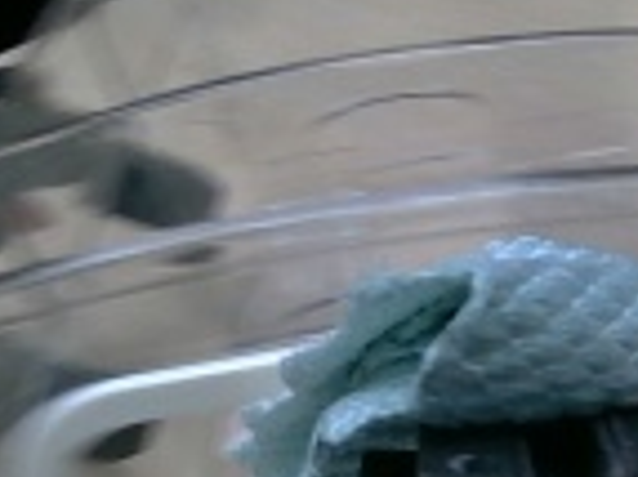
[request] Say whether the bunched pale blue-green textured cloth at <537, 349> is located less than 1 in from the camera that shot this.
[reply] nope
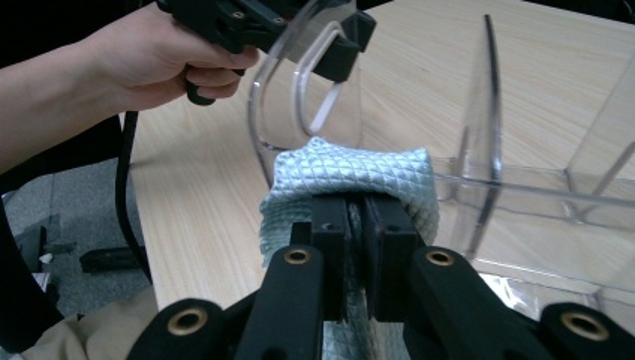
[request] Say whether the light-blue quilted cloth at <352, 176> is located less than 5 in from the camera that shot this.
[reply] yep
